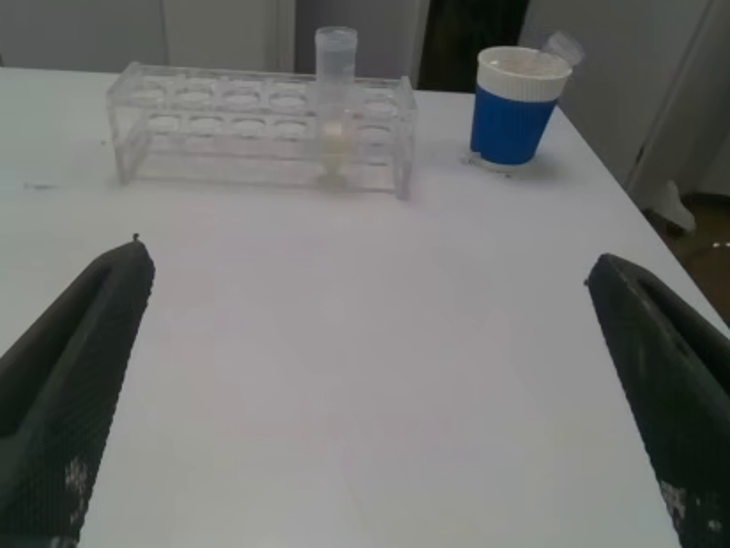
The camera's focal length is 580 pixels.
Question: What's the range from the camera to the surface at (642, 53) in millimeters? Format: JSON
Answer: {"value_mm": 1475}

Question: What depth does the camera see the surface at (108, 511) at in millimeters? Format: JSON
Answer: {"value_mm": 249}

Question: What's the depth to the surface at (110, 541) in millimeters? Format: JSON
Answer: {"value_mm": 238}

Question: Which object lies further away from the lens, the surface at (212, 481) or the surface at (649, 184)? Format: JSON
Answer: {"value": "surface at (649, 184)"}

